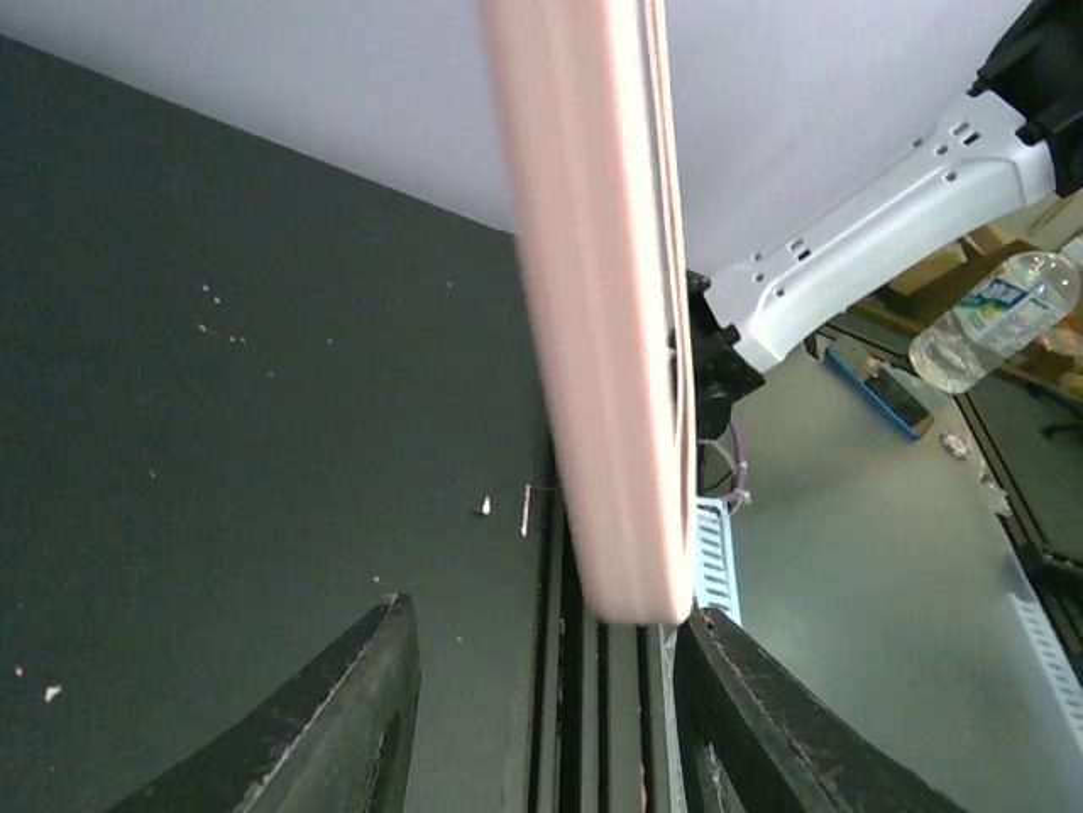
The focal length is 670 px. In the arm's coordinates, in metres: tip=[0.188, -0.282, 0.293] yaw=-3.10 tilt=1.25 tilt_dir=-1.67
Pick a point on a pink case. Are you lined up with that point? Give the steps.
Pink case: pixel (581, 80)
Going straight down, the gripper lands at: (547, 641)
Gap right in the image ≈ -0.025 m (as if seen from straight overhead; perspective puts the point's pixel right of the landing spot)
Gap up in the image ≈ 0.012 m
Image right, in the arm's axes = (cos(yaw), sin(yaw)) = (cos(-3.10), sin(-3.10)) = (-0.999, -0.042)
Image up, in the arm's axes = (-sin(yaw), cos(yaw)) = (0.042, -0.999)
Move = gap right × image right + gap up × image up = -0.025 × (-0.999, -0.042) + 0.012 × (0.042, -0.999) = (0.025, -0.011) m
Target = tip + move = (0.188, -0.282) + (0.025, -0.011) = (0.213, -0.293) m
Length of the move = √(0.025² + (-0.011)²) = 0.027 m
Lined up (within 0.02 m)? 0.027 ≥ 0.02, so no
